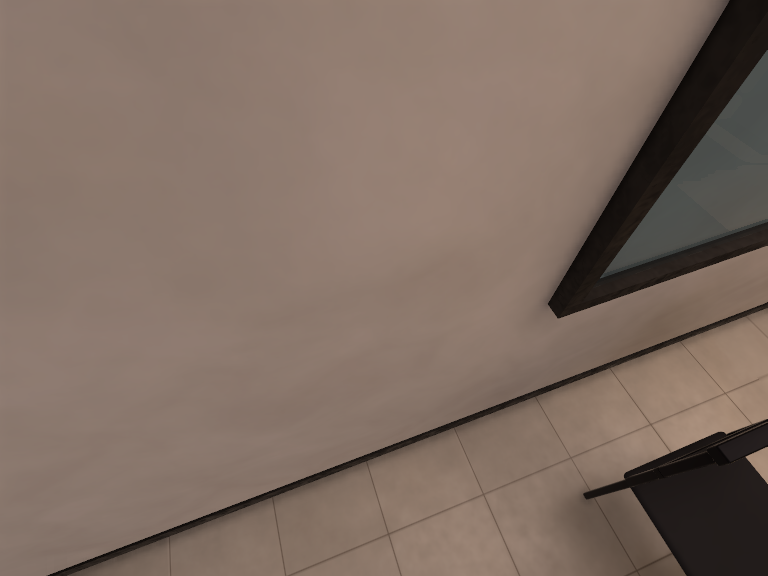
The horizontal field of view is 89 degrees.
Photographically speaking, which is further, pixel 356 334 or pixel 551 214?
pixel 356 334

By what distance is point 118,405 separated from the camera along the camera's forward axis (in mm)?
743

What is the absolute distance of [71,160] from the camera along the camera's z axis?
1.224 feet

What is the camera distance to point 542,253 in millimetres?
836

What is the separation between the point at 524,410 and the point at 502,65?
182.2cm

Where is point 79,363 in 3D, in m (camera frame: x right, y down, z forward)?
(-0.475, 0.118, 0.609)

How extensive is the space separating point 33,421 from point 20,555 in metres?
0.993

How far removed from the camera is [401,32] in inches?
15.06

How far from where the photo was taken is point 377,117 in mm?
447

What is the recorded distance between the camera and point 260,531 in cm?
169.3

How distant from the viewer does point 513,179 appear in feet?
2.010

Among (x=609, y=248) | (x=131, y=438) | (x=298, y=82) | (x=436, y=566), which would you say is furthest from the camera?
(x=436, y=566)

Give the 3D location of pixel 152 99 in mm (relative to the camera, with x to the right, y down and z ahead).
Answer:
(-211, -171, 355)

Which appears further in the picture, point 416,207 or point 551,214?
point 551,214

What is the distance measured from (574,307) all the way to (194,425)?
99.0 centimetres

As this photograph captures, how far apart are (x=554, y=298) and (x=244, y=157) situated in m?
0.872

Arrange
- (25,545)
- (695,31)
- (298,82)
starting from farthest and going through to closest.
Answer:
(25,545) > (695,31) > (298,82)

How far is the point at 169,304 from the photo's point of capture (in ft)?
1.881

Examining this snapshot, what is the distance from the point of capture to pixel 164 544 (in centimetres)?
167.7

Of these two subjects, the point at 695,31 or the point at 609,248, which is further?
the point at 609,248

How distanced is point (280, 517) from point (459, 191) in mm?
1714

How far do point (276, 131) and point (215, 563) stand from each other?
6.194 feet

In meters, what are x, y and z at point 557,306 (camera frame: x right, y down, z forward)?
(0.458, 0.049, 1.032)
